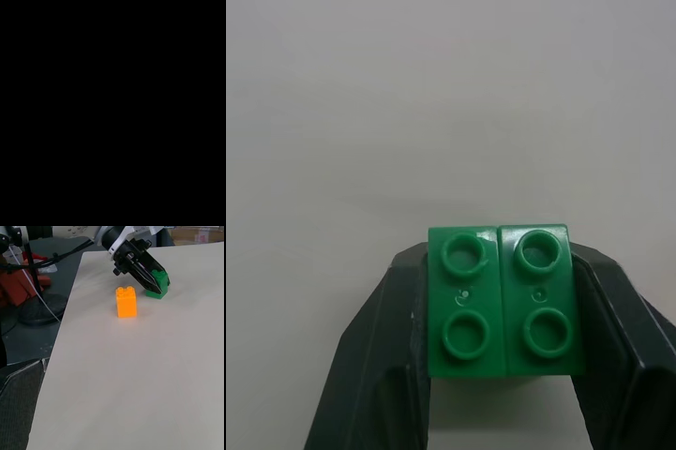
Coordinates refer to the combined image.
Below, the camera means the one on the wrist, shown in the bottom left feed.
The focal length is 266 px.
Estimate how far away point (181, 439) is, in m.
0.259
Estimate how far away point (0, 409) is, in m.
0.066
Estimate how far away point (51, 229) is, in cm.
40.5
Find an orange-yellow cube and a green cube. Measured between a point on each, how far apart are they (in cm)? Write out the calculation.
Orange-yellow cube: at (127, 302), depth ~ 42.5 cm
Green cube: at (163, 283), depth ~ 45.9 cm
Offset in the image plane ~ 7.5 cm
Depth offset = 45.9 - 42.5 = 3.4 cm
Straight-line distance = sqrt(offset in the image plane**2 + depth offset**2) = sqrt(7.5**2 + 3.4**2) = 8.2 cm
